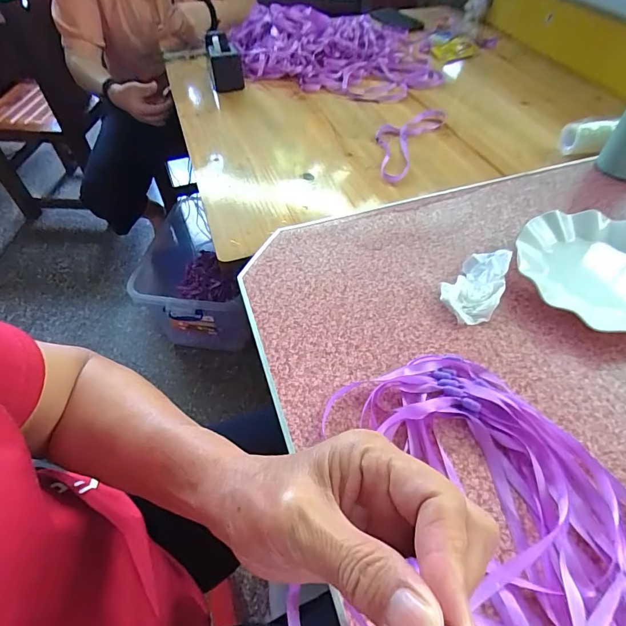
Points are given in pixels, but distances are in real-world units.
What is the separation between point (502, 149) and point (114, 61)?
39.95 inches

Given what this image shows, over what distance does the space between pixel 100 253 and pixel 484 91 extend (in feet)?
4.71

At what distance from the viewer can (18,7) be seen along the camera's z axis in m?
1.15

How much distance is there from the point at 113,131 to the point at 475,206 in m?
1.31

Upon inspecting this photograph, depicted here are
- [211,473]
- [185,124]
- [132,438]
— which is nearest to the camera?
[211,473]

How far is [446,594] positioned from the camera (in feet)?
0.41

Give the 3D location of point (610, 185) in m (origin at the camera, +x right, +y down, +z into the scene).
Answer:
(0.420, -0.180, 0.555)

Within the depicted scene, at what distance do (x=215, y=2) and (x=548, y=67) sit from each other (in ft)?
2.75

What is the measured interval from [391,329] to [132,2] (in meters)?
1.25

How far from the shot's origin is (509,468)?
318mm

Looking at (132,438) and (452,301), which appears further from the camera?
(452,301)

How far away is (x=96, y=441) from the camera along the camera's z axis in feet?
0.91

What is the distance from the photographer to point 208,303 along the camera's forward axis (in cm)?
105.5

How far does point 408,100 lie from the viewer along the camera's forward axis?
0.79m

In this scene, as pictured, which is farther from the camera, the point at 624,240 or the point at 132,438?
the point at 624,240

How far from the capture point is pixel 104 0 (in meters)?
1.08

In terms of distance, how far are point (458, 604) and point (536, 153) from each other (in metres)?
0.73

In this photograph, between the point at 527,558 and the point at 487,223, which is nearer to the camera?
the point at 527,558

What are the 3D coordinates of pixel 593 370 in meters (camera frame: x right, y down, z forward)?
(0.267, 0.055, 0.374)

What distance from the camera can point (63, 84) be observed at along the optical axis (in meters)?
1.27

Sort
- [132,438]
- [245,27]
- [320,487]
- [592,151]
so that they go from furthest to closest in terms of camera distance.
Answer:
[245,27]
[592,151]
[132,438]
[320,487]

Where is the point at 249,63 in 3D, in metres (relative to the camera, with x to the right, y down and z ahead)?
(-0.141, -0.559, 0.878)

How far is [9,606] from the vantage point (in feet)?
0.61
